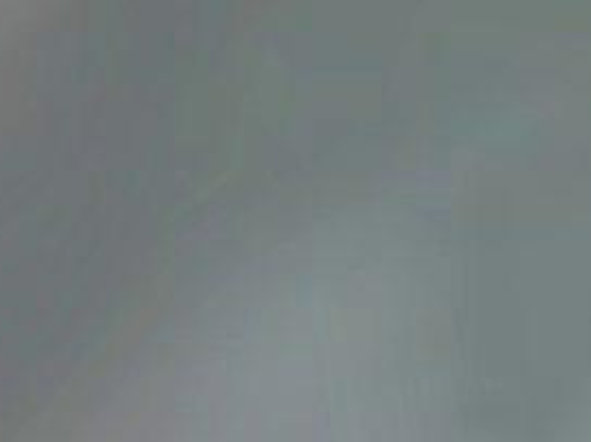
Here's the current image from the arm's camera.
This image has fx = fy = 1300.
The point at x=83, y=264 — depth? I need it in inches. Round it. 11 in
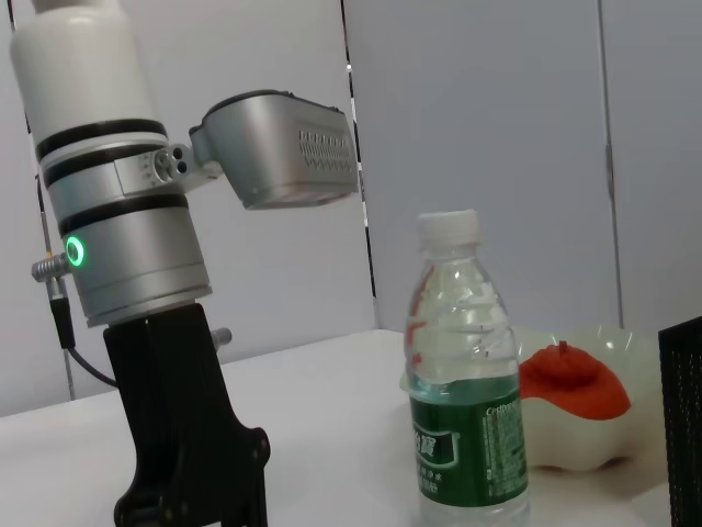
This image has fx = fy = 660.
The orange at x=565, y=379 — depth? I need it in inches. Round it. 18 in
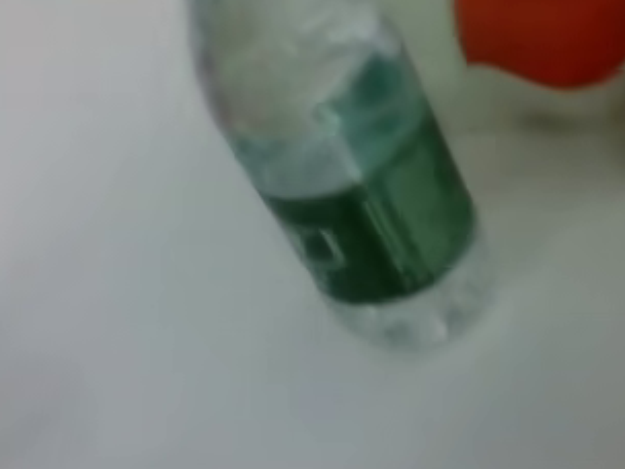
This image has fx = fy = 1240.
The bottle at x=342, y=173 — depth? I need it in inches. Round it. 14 in
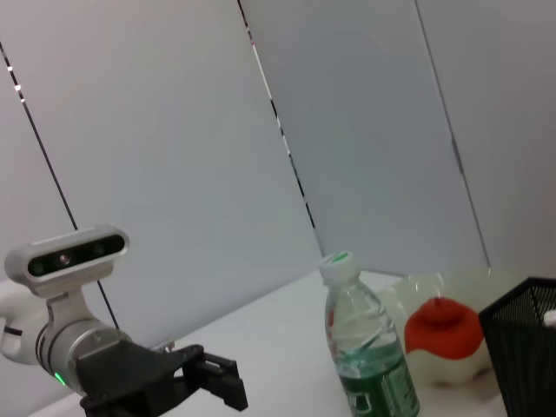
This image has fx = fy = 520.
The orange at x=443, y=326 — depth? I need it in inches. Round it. 21 in
